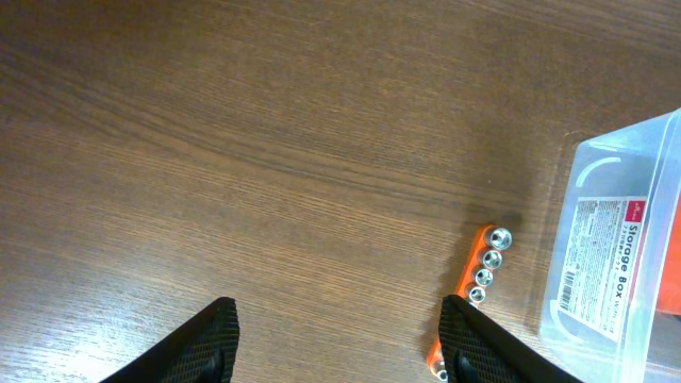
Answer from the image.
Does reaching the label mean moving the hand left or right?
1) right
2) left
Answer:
1)
